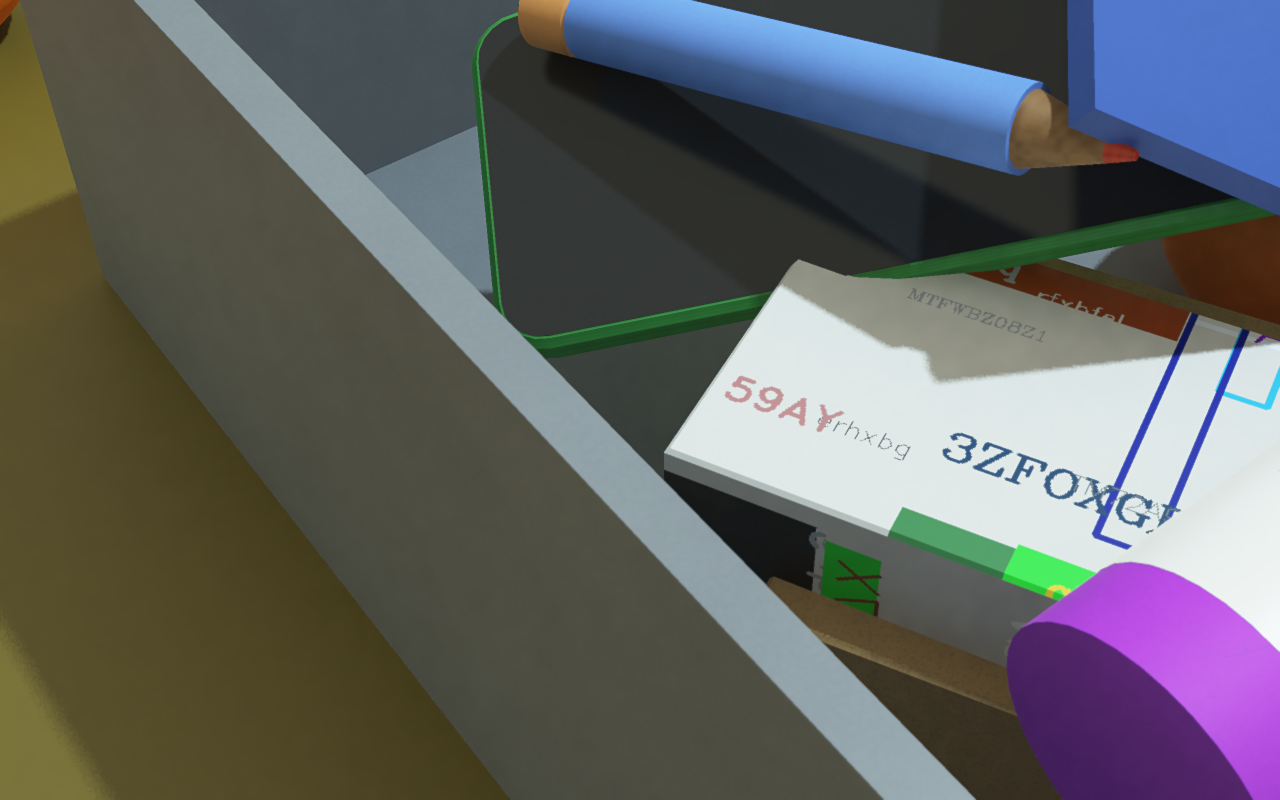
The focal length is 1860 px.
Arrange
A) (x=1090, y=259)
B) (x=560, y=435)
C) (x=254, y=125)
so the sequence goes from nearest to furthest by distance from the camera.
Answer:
(x=560, y=435) < (x=254, y=125) < (x=1090, y=259)

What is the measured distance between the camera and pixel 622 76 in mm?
374

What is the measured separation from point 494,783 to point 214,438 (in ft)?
0.364

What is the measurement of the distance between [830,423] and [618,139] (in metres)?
0.082

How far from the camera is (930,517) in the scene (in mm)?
308

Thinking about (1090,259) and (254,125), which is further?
(1090,259)

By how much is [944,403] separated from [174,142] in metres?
0.147

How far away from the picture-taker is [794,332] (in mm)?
338

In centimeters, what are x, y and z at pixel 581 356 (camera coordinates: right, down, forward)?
(-1.3, -1.0, 42.5)

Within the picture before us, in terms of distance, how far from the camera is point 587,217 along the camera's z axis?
1.197ft

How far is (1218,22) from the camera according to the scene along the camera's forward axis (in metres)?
0.319

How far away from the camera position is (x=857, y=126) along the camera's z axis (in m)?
0.329

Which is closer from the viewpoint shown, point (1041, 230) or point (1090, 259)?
point (1041, 230)

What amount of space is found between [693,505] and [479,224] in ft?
0.502

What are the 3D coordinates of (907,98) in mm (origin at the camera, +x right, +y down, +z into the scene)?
(46, -52, 319)

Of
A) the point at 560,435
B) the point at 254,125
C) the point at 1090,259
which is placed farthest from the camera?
the point at 1090,259

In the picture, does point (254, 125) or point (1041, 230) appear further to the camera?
point (1041, 230)

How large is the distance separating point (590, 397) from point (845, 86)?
0.378ft

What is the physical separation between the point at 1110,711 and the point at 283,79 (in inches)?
10.47

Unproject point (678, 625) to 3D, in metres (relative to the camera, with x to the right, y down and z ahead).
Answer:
(0.005, 0.029, 0.239)

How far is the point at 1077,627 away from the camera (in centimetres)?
24.3

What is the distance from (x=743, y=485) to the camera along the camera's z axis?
1.033ft

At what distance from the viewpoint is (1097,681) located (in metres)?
0.246
